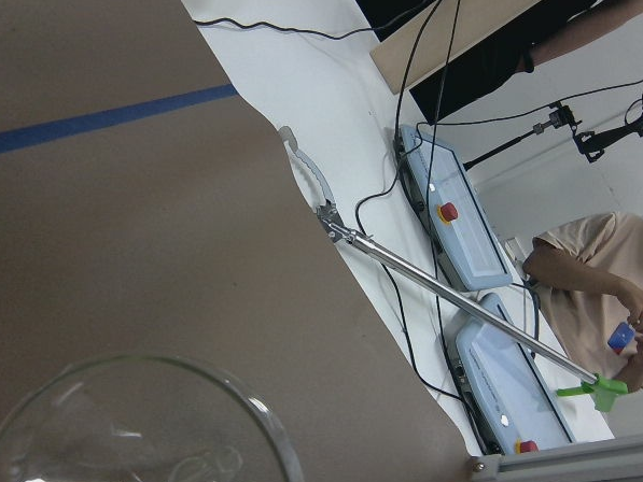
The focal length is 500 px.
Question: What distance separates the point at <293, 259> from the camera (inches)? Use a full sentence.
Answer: The point at <293, 259> appears at a camera distance of 15.2 in.

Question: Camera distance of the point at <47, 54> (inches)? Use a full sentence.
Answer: Looking through the camera, the point at <47, 54> is about 11.6 in away.

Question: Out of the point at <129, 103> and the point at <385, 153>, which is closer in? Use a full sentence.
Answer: Of the two, the point at <129, 103> and the point at <385, 153>, the one nearest the camera is the point at <129, 103>.

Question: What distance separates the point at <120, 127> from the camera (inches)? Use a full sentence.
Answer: Along the camera's viewing axis, the point at <120, 127> is 12.3 in out.

